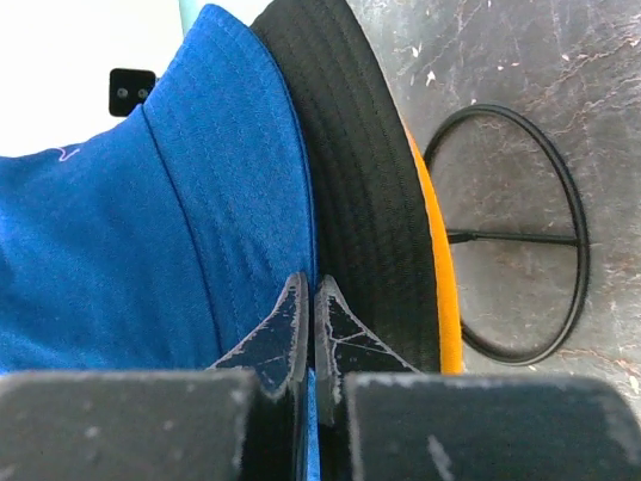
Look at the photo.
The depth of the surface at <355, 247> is 147 mm.
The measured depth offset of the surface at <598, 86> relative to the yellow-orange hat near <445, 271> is 36 mm.
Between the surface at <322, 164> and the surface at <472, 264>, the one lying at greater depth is the surface at <472, 264>.
